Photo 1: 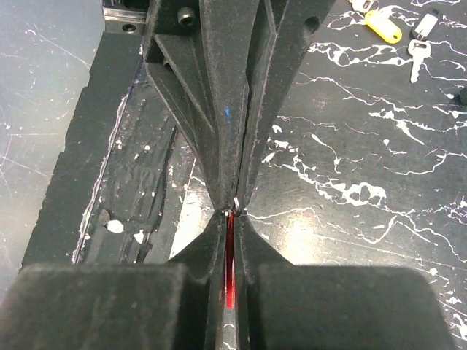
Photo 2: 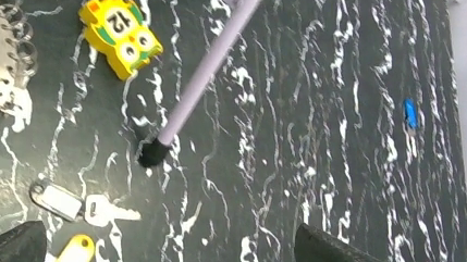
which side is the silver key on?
left

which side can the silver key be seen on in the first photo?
right

